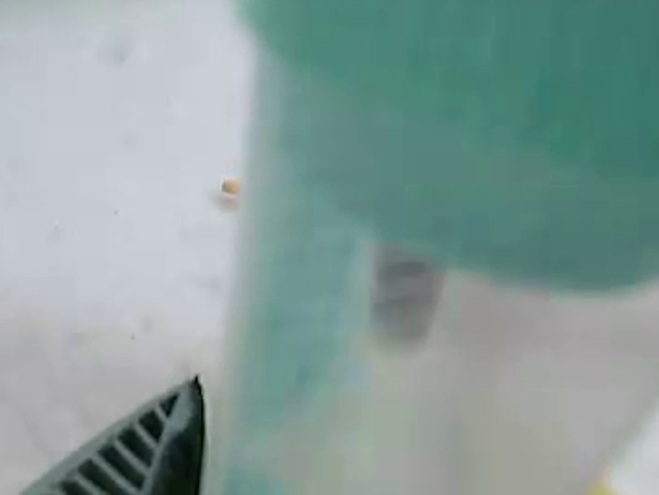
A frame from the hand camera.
Estimate depth: the surface at (71, 132).
approx. 0.342 m
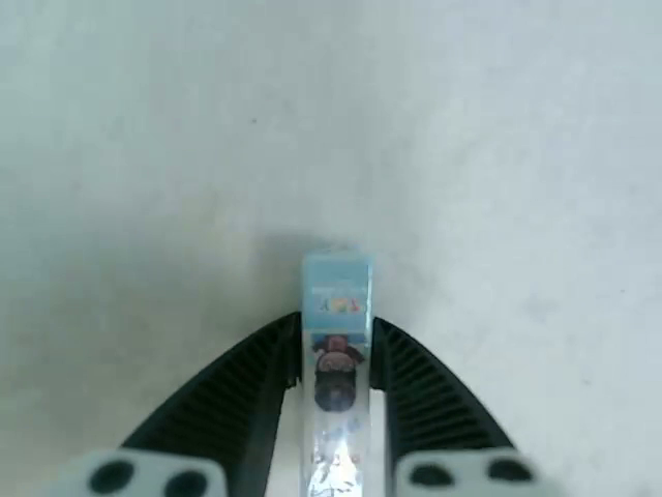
Estimate depth: the surface at (576, 151).
approx. 0.145 m
